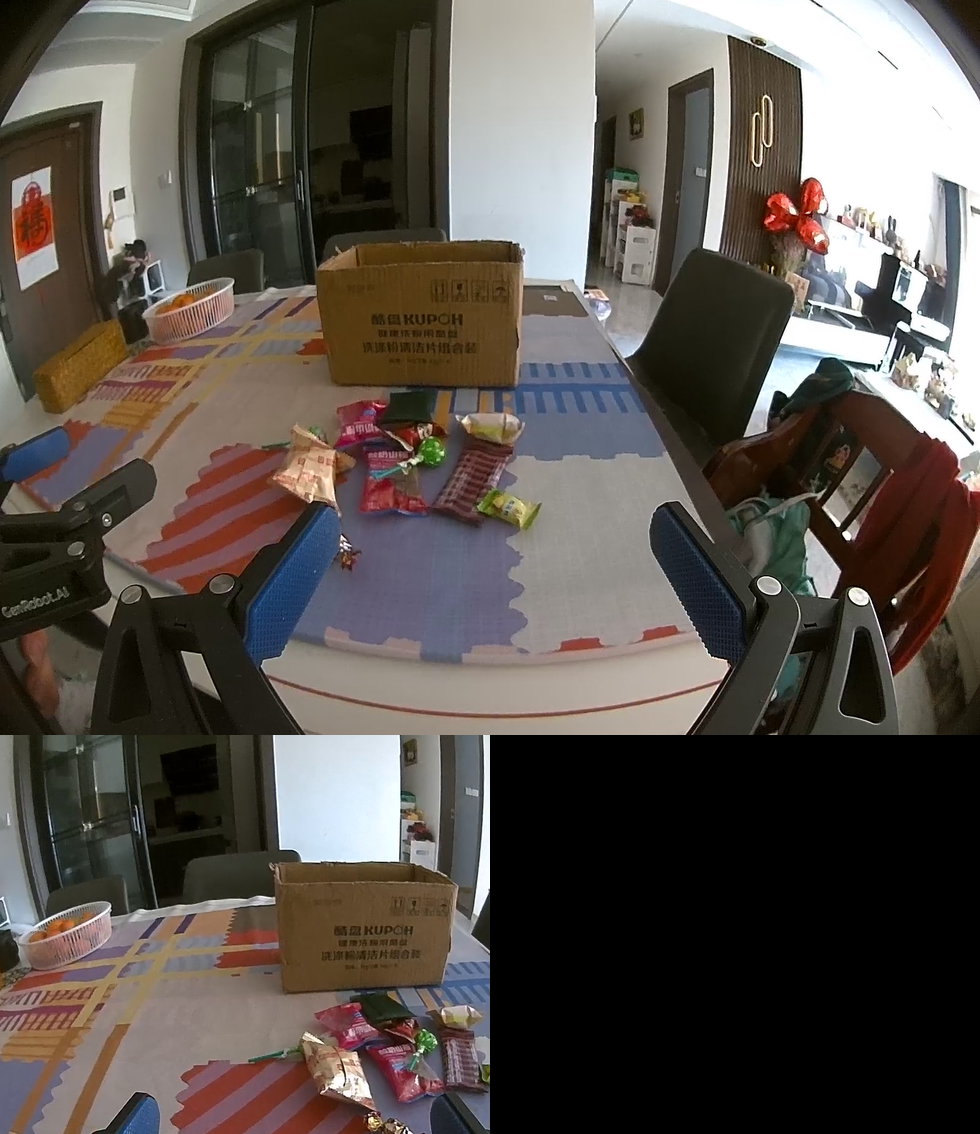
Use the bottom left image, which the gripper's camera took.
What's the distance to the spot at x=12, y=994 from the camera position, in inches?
22.8 in
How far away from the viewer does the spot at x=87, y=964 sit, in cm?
63.7 cm
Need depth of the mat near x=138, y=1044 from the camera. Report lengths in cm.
37.6 cm
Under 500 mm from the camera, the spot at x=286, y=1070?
yes
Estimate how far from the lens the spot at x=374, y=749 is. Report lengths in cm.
133.1 cm
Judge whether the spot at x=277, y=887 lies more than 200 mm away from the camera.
yes
